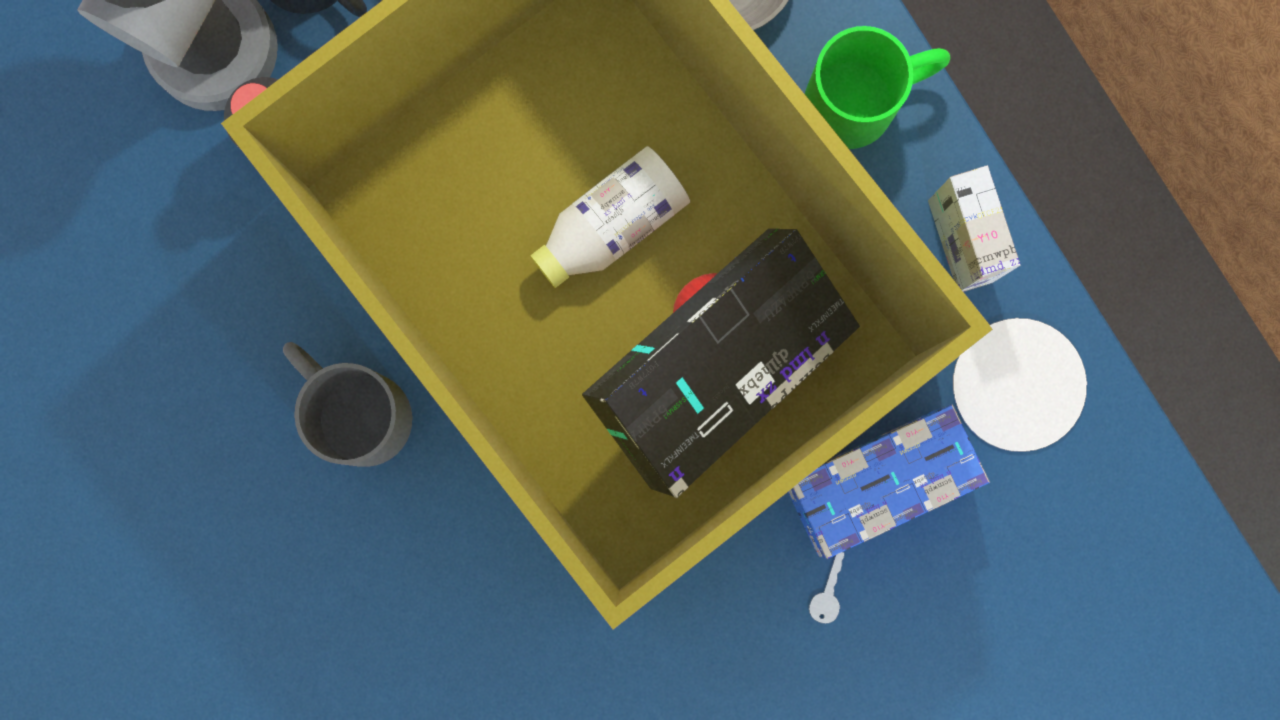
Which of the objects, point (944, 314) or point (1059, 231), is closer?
point (944, 314)

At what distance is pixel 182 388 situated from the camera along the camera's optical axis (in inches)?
50.98

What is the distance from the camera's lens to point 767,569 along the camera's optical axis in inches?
50.55

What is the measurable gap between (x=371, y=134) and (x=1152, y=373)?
109.0cm

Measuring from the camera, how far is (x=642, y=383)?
3.807 ft

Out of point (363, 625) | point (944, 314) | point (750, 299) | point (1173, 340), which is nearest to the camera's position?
point (944, 314)

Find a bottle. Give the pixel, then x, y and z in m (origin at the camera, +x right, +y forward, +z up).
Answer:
(611, 218), at (-0.021, 1.250, 0.102)

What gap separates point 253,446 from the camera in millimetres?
1291

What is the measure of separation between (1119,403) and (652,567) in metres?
0.376

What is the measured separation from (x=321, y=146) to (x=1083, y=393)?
0.588 m

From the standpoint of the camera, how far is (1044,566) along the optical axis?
128.4 centimetres

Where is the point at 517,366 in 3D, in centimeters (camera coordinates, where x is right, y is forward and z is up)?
(-9.1, 129.3, -0.5)

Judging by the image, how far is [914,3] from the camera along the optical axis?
6.728 feet

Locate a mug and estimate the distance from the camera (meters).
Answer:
(349, 412), 1.289 meters

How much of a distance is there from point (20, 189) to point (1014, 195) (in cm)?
75.0

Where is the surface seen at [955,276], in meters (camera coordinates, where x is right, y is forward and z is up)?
(0.235, 1.291, 0.062)

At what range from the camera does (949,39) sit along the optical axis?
204.7cm

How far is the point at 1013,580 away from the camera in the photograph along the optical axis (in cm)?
128.3

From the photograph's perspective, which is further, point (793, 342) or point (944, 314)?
point (793, 342)
